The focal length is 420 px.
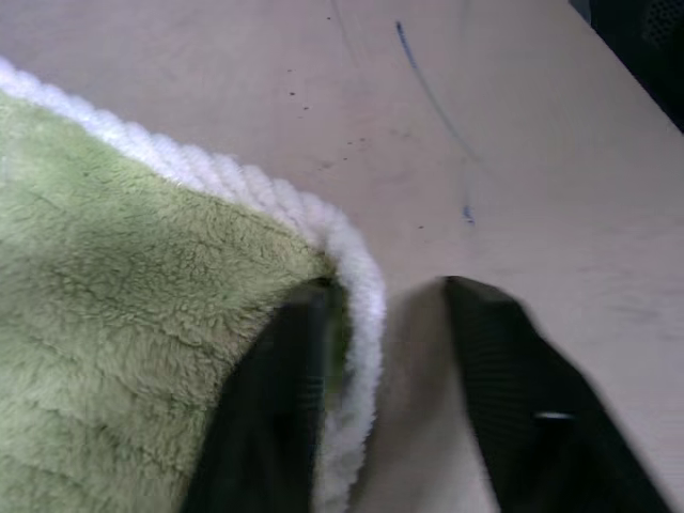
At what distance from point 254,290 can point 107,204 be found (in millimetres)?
44

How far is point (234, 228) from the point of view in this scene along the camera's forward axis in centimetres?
10.5

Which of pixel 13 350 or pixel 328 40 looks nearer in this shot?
pixel 13 350

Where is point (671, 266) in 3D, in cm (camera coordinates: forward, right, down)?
(10.5, 8.3, 0.2)

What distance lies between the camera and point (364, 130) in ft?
0.389

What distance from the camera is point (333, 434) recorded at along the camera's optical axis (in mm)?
92

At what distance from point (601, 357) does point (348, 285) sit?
0.205ft

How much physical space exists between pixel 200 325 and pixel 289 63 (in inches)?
3.30

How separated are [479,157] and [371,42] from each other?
51 millimetres

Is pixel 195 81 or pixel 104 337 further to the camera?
pixel 195 81

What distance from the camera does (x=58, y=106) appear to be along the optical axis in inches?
4.72

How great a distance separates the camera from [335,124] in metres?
0.119

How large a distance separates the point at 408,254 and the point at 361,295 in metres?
0.016

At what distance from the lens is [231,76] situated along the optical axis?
0.408 feet

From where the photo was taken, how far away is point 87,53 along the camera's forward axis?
12.3 cm

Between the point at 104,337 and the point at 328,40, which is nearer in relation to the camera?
the point at 104,337

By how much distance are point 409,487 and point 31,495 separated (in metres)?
0.073

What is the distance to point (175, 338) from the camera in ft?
0.290

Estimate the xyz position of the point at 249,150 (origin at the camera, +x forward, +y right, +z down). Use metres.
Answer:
(0.112, -0.025, -0.029)

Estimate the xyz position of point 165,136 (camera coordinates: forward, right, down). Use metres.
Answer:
(0.109, -0.046, -0.032)

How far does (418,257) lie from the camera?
0.347ft
